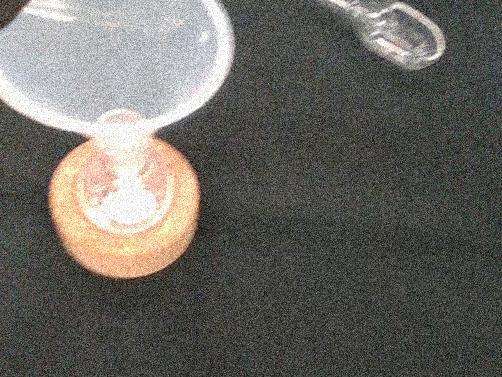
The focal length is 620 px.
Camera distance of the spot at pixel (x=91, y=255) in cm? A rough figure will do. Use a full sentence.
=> Seen from the camera, the spot at pixel (x=91, y=255) lies at a depth of 32 centimeters.
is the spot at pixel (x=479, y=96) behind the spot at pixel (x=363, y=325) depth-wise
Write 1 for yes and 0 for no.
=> 1
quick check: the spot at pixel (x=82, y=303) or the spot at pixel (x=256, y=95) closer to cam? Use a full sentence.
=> Of the spot at pixel (x=82, y=303) and the spot at pixel (x=256, y=95), the one in front from the camera's view is the spot at pixel (x=82, y=303).
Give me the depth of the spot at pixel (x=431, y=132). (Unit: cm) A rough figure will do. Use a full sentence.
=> From where the picture was taken, the spot at pixel (x=431, y=132) is about 42 centimeters away.
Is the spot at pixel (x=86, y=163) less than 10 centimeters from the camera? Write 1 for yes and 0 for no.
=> 0
